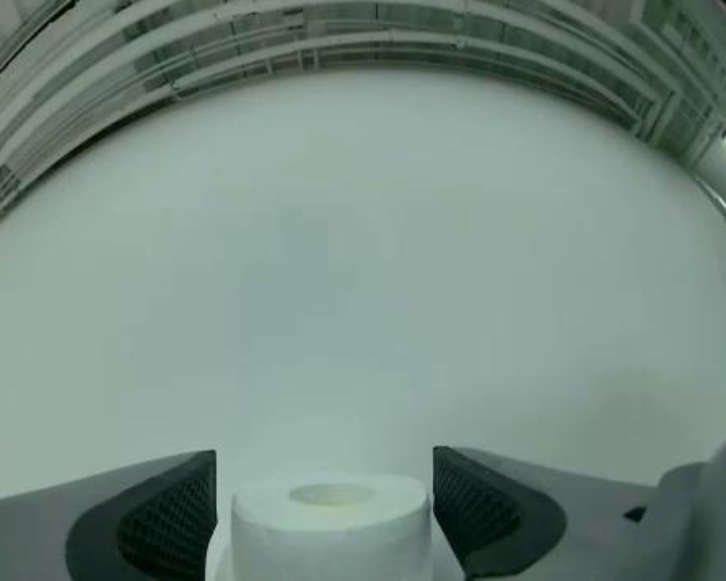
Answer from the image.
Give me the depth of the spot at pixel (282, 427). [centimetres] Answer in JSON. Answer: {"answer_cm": 16.8}
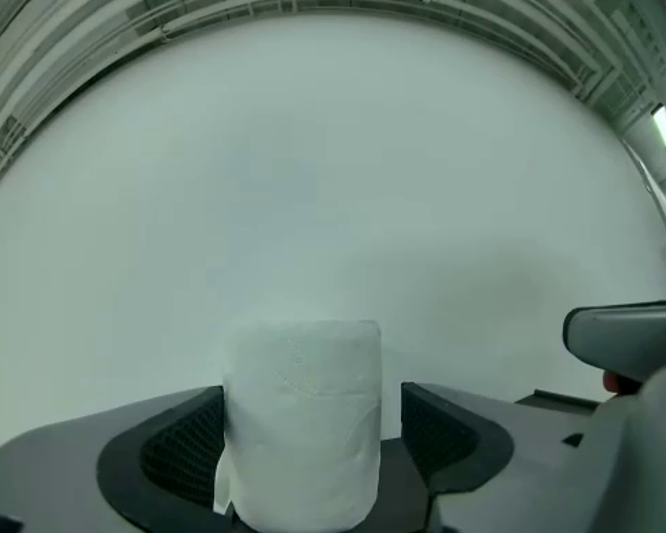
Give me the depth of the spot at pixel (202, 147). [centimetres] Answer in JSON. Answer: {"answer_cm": 26.5}
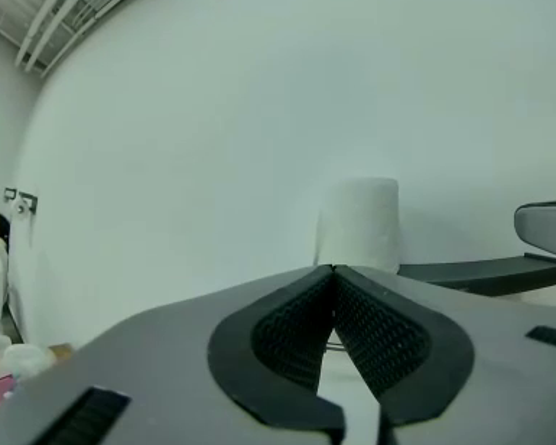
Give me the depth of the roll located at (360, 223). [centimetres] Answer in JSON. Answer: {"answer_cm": 21.2}
